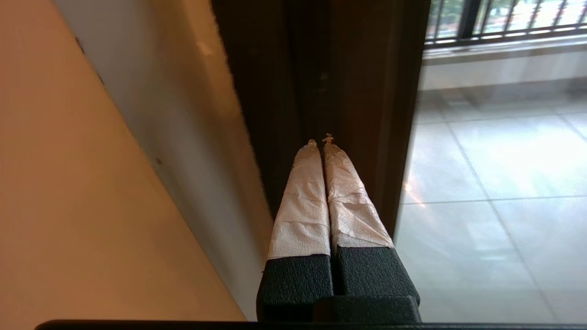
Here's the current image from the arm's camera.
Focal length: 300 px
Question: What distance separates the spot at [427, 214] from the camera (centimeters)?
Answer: 122.0

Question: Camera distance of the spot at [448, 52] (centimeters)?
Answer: 149.8

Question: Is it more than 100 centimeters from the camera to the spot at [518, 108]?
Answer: Yep.

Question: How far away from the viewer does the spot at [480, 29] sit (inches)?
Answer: 57.7

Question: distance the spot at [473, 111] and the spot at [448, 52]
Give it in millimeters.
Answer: 349

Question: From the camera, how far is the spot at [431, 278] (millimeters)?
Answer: 1046

